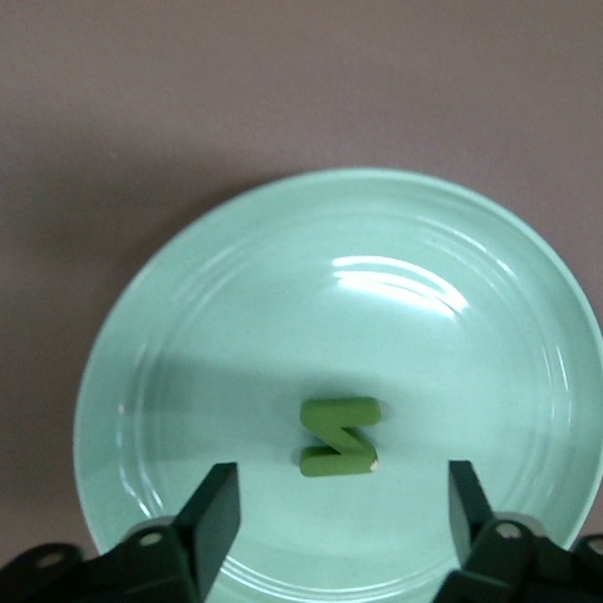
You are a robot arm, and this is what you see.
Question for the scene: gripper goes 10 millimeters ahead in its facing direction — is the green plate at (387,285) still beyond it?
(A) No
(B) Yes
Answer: (B) Yes
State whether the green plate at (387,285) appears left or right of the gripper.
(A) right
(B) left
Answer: (A) right
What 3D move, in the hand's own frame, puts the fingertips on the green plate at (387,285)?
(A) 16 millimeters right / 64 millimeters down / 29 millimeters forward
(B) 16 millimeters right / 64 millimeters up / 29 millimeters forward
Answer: (B) 16 millimeters right / 64 millimeters up / 29 millimeters forward
